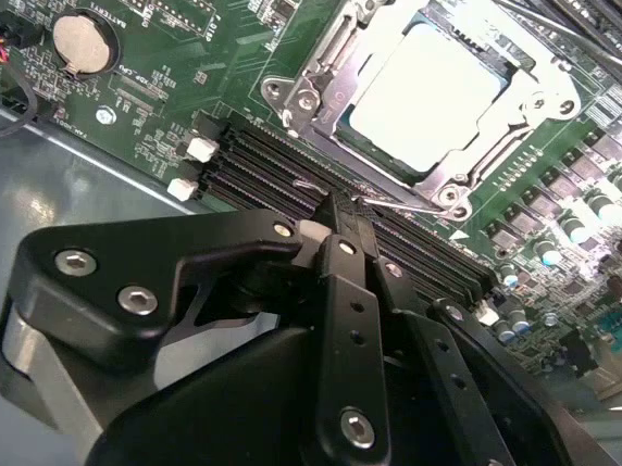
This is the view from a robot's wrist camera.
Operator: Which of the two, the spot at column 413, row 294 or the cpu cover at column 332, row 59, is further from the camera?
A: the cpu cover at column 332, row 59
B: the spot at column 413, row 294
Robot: A
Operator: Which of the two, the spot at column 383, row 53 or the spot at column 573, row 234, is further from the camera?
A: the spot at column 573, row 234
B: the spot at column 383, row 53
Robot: A
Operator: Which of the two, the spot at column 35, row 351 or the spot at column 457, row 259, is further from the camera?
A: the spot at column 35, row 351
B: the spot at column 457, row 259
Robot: B
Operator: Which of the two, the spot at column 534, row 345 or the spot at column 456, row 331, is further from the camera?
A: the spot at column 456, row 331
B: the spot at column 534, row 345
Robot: B
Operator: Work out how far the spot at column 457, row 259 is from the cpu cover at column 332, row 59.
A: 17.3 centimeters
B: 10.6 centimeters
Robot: B
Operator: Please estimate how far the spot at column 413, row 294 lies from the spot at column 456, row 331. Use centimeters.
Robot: 1.5 centimeters
